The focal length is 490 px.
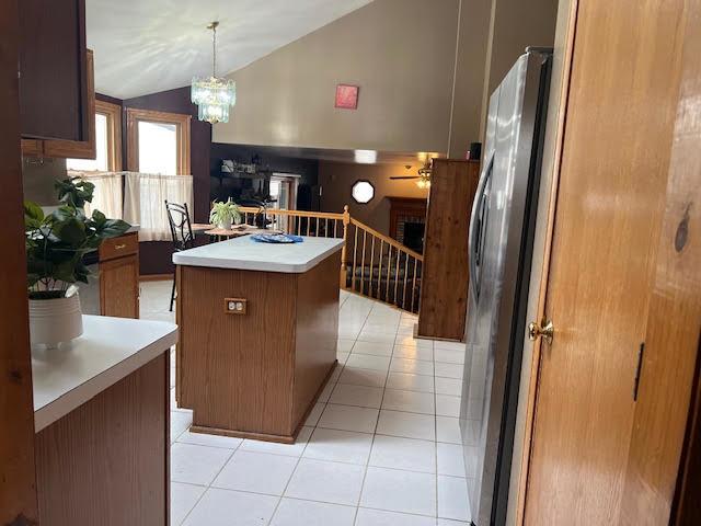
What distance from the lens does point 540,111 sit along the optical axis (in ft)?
5.23

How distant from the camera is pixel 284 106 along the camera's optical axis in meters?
6.07

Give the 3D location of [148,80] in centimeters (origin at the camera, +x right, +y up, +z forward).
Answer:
(-222, 200, 543)

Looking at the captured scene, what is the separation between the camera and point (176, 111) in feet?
20.0

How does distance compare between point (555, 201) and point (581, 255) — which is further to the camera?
point (555, 201)

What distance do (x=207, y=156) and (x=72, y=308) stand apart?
221 inches

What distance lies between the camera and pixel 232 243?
2.98m

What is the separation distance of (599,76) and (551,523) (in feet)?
3.27

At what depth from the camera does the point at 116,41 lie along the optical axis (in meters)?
4.17

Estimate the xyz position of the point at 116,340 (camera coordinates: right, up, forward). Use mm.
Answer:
(-557, -184, 1178)

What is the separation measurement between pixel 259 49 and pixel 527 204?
497 cm

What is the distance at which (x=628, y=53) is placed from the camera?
2.88 ft

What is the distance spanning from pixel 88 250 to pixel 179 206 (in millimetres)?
4697

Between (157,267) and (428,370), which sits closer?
(428,370)

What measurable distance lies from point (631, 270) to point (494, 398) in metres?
1.02

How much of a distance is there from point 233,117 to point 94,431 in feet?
18.6

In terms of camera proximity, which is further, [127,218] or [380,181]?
[380,181]

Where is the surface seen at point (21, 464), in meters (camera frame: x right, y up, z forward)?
(-0.38, -0.23, 0.58)

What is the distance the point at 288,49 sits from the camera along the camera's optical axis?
234 inches

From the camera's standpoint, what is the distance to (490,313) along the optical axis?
1835mm

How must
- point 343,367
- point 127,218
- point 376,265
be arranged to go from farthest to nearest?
point 376,265 > point 127,218 > point 343,367

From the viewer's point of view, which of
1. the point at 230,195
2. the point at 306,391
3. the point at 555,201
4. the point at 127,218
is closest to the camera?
the point at 555,201

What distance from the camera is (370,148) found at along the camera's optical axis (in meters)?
6.02
